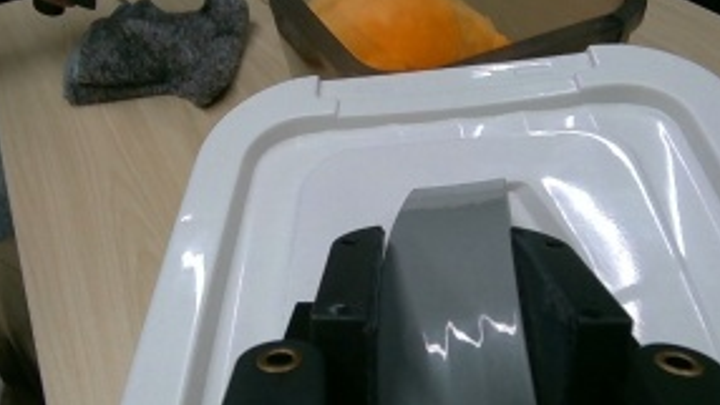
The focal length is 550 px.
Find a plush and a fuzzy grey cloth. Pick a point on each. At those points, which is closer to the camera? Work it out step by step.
Plush: at (386, 8), depth ≈ 31.7 cm
Fuzzy grey cloth: at (149, 51), depth ≈ 44.4 cm
Depths: 31.7 < 44.4
Closer to the camera: plush
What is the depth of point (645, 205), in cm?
14.1
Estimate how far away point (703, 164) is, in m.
0.155
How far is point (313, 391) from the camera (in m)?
0.062
